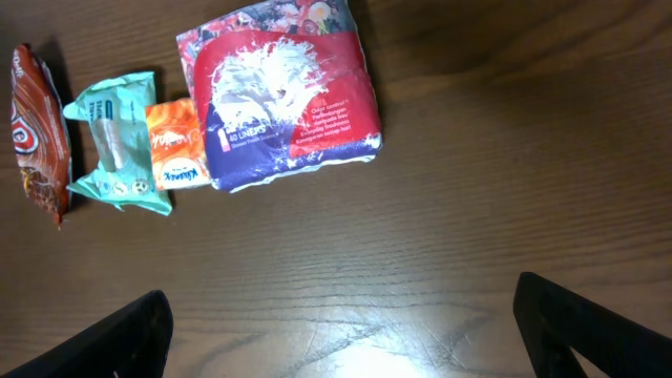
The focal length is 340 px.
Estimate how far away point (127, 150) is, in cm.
28.5
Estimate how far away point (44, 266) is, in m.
0.349
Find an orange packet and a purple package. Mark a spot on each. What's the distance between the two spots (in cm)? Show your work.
Orange packet: pixel (173, 129), depth ~ 27.8 cm
Purple package: pixel (278, 80), depth ~ 22.9 cm
Offset across the image ~ 9.7 cm
Depth offset = 27.8 - 22.9 = 4.9 cm
Straight-line distance = sqrt(offset across the image**2 + depth offset**2) = sqrt(9.7**2 + 4.9**2) = 10.9 cm
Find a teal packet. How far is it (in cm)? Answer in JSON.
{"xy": [110, 104], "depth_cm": 28.4}
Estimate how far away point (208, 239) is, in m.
0.312
